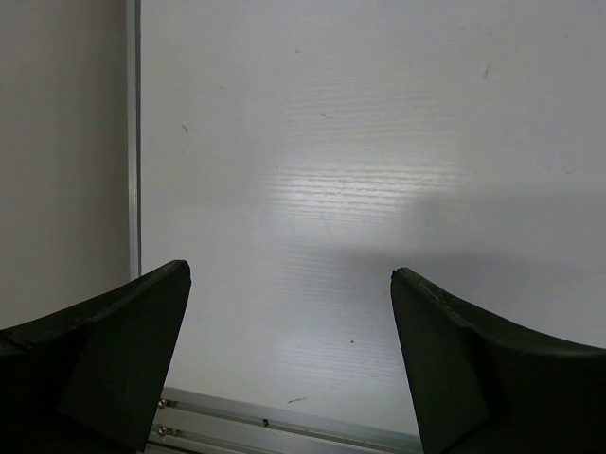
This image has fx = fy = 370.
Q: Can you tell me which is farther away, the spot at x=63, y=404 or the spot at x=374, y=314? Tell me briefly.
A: Probably the spot at x=374, y=314.
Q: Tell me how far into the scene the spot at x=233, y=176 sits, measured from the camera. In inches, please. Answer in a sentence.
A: It's 12.5 inches away.
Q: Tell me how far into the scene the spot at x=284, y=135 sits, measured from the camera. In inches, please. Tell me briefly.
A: 11.9 inches from the camera.
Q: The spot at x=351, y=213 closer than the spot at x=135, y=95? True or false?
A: True
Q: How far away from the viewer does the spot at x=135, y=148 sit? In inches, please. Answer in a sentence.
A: It's 13.9 inches away.
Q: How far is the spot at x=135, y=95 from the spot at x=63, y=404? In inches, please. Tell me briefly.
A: Somewhere around 13.3 inches.
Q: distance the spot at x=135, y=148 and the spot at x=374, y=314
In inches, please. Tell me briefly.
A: About 10.5 inches.
